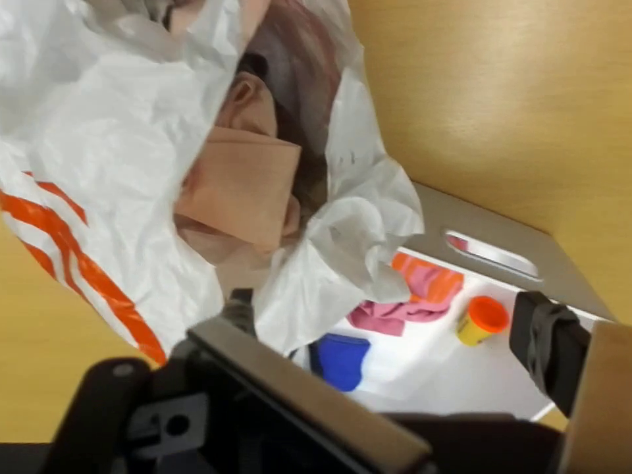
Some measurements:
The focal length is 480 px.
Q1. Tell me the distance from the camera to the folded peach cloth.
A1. About 16.2in from the camera.

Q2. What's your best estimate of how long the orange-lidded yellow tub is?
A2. 2.7in, roughly.

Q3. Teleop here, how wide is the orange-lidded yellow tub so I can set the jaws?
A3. Roughly 1.9in.

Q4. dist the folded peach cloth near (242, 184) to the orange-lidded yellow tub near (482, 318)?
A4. About 13.9in, straight-line.

